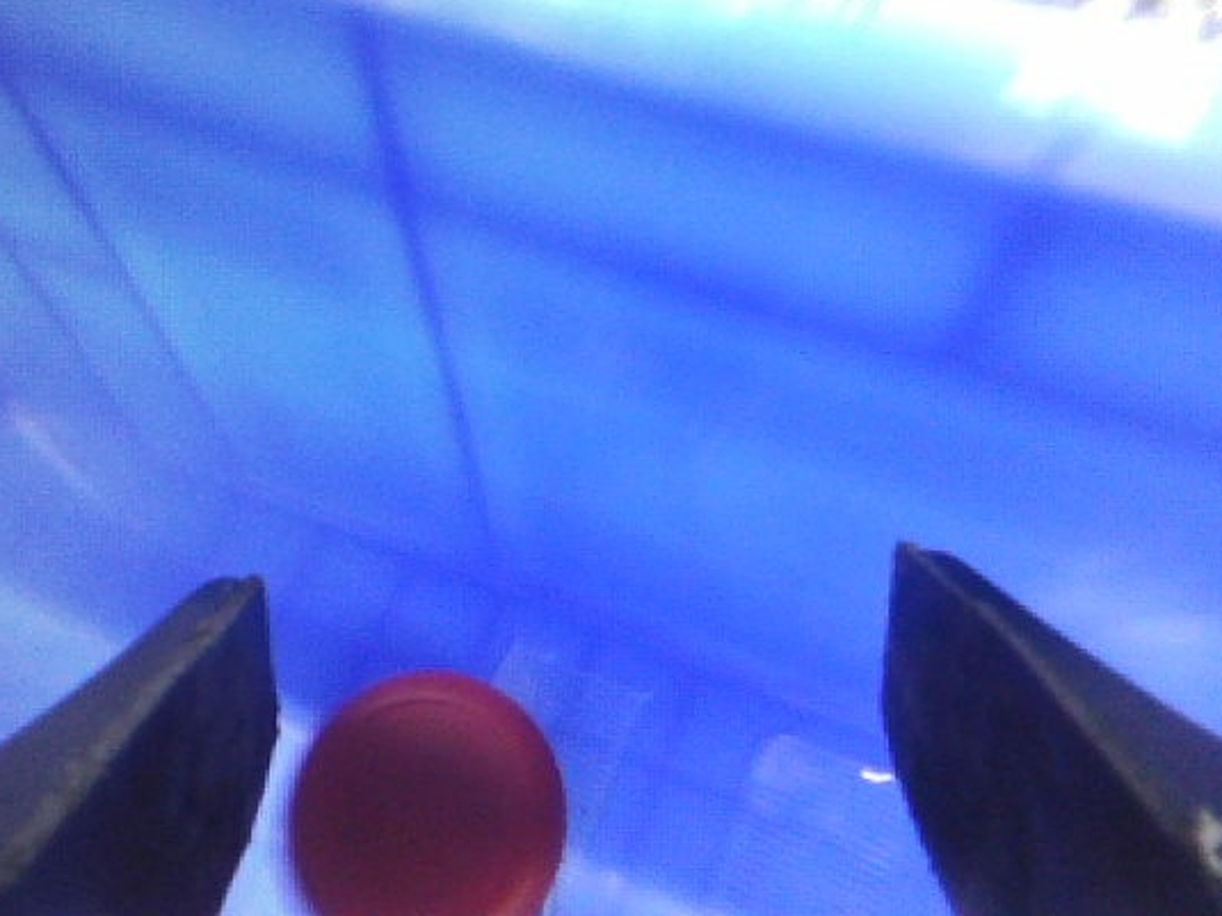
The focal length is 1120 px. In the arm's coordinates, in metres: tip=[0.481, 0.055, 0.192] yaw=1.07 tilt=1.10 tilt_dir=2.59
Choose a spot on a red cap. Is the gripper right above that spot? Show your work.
Red cap: pixel (428, 791)
Going straight down, the gripper lands at: (555, 834)
Gap right in the picture ≈ -0.018 m
Gap up in the picture ≈ 0.005 m
Picture right, in the arm's axes = (cos(yaw), sin(yaw)) = (cos(1.07), sin(1.07)) = (0.480, 0.877)
Picture up, in the arm's axes = (-sin(yaw), cos(yaw)) = (-0.877, 0.480)
Move = gap right × picture right + gap up × picture up = -0.018 × (0.480, 0.877) + 0.005 × (-0.877, 0.480) = (-0.013, -0.013) m
Target = tip + move = (0.481, 0.055) + (-0.013, -0.013) = (0.468, 0.042) m
Length of the move = √((-0.013)² + (-0.013)²) = 0.018 m
Lined up (within 0.02 m)? 0.018 < 0.02, so yes
